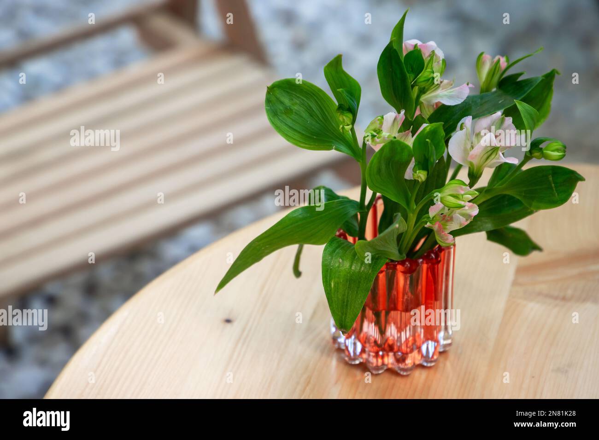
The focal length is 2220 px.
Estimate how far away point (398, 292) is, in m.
1.27
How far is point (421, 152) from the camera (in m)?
1.21
